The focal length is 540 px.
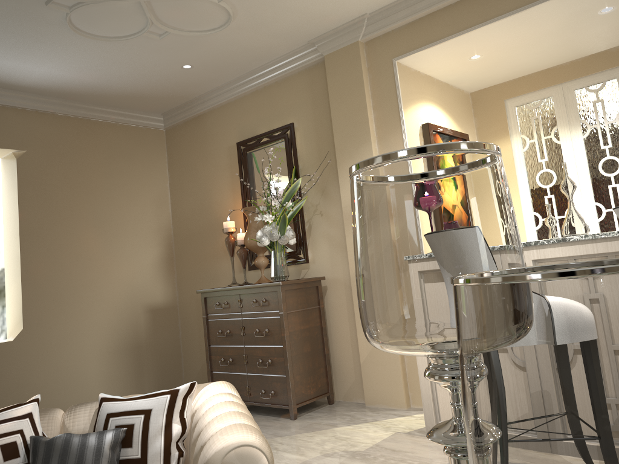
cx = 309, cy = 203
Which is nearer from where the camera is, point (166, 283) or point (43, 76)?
point (43, 76)

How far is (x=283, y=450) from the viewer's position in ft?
8.58

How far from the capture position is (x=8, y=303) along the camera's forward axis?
12.7 ft

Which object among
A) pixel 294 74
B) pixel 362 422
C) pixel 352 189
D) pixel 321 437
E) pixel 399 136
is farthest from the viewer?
pixel 294 74

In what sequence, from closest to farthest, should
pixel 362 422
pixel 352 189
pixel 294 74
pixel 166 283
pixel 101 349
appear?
pixel 352 189, pixel 362 422, pixel 294 74, pixel 101 349, pixel 166 283

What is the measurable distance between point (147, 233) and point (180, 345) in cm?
101

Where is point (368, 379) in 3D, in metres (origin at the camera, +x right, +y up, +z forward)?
(0.36, -1.07, 3.27)

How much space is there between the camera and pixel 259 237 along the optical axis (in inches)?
133

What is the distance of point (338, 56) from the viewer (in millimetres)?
3487

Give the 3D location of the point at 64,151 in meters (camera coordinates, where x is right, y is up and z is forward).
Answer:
(-1.88, 0.39, 4.11)

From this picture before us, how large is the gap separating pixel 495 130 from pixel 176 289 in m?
2.93

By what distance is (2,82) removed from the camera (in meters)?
3.71

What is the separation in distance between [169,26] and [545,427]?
10.4 ft

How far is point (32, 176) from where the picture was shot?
12.8ft

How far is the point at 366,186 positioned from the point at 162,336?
4081 mm

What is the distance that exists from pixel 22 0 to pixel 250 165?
1.85m

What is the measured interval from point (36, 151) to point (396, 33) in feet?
8.89

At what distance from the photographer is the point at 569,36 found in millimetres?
3201

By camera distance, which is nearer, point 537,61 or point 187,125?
point 537,61

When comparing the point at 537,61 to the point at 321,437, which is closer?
the point at 321,437

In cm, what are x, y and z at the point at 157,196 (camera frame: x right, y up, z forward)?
(-133, 6, 467)

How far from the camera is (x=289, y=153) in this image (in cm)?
378

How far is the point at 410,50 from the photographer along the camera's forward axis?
3.21 metres
